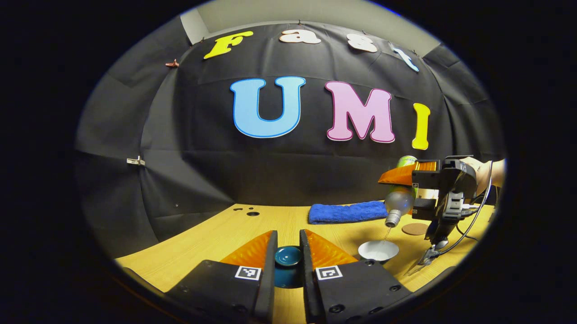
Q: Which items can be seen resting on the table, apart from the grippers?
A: A blue cloth, a pale round dish, a teal round object and a flat brown disc.
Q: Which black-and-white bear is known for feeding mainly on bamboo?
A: The giant panda.
Q: How far back from the lens is the point at x=288, y=257 (centimeters)?
A: 10.2cm
Q: Could you figure out which of pixel x=306, y=256 and pixel x=315, y=87 is farther away?
A: Pixel x=315, y=87
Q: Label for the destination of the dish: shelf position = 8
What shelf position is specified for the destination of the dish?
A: The specified shelf position is 8.
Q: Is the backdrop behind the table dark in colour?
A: Yes, the backdrop is black.
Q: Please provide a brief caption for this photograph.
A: Robotic grippers working at a wooden table.
